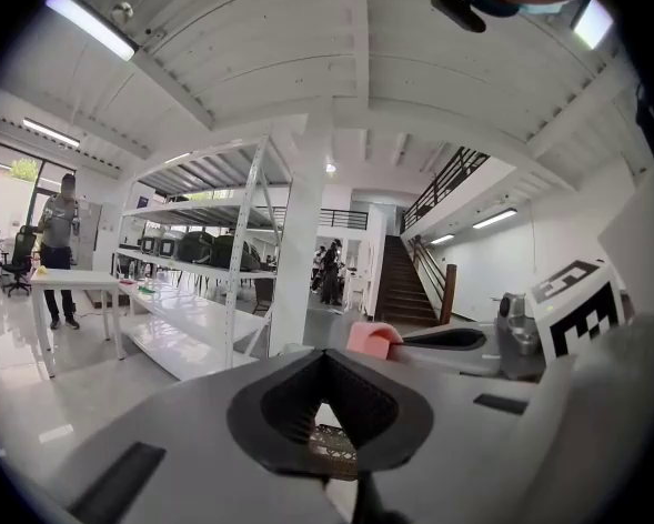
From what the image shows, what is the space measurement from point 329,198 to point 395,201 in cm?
281.3

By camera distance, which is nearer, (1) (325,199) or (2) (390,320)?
(2) (390,320)

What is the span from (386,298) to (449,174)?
3.546 metres

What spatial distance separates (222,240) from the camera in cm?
106.5

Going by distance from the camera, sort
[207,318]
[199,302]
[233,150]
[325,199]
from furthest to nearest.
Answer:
[325,199], [199,302], [207,318], [233,150]

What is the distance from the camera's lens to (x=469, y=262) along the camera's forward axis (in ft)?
11.453

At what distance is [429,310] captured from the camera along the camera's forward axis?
126.52 inches

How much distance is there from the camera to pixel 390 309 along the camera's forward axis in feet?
10.956

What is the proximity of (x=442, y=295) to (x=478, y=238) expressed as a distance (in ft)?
5.654

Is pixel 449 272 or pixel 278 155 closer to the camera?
pixel 278 155

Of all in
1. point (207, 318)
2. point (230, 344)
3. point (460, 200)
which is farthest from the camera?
point (460, 200)

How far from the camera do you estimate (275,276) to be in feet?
4.306

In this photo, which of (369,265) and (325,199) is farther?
(325,199)

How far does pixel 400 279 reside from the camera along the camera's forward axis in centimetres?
417.7

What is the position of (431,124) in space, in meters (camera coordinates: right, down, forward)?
(1.047, -1.376, 1.248)

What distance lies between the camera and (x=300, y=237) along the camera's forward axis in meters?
1.275

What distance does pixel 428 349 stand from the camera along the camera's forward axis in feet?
0.390

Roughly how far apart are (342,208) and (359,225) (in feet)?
3.420

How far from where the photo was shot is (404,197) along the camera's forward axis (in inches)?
250.22

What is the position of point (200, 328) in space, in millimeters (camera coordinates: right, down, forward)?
(-863, 450, 929)

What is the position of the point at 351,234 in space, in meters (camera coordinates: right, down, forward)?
(1.004, -1.121, 6.785)

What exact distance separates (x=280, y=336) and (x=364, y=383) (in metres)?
1.353

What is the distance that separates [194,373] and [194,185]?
6.298 feet
